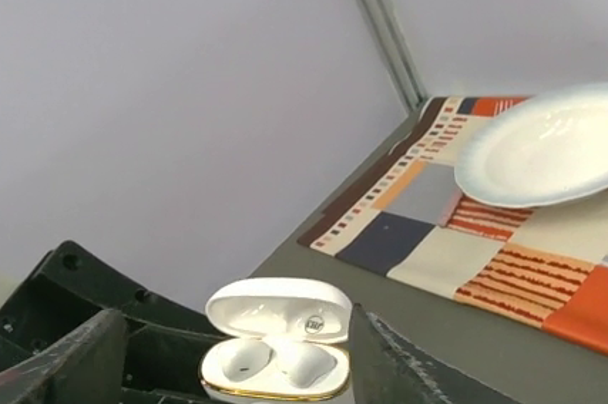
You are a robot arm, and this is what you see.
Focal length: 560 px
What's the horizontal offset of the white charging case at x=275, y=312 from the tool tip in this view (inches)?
right by 0.5 in
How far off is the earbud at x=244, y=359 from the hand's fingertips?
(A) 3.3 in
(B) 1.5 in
B
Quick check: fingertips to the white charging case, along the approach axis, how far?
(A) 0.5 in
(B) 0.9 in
B
